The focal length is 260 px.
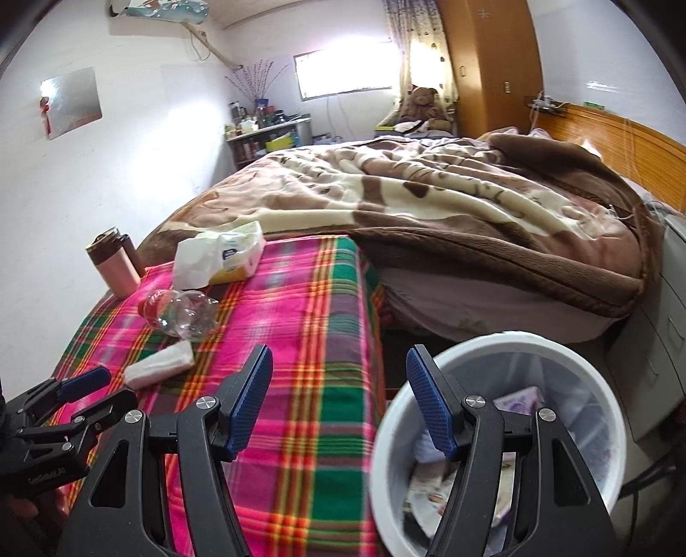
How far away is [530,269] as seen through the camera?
39.1 cm

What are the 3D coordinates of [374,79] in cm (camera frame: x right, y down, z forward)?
(36.0, -196.1, 193.9)

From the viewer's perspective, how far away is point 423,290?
466mm

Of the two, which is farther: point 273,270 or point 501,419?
point 273,270

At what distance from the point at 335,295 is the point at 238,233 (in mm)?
176

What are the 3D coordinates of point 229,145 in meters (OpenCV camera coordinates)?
(-1.009, -1.323, 2.106)

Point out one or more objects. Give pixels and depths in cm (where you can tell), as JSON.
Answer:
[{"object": "crushed clear bottle", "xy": [180, 315]}, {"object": "folded white tissue", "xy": [160, 364], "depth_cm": 23.9}, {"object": "white trash bin", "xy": [506, 339], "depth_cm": 21.6}]

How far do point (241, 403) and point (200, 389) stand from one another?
0.21 meters

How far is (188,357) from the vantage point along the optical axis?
9.93 inches

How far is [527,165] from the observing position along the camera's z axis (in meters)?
0.75

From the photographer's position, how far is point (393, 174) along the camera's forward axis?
2.526 feet

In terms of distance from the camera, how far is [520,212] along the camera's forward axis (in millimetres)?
509

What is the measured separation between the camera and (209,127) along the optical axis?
1.79m

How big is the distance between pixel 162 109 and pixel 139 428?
2099mm

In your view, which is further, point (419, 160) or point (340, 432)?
point (419, 160)

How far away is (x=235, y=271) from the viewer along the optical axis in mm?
361

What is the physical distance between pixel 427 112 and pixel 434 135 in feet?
1.01
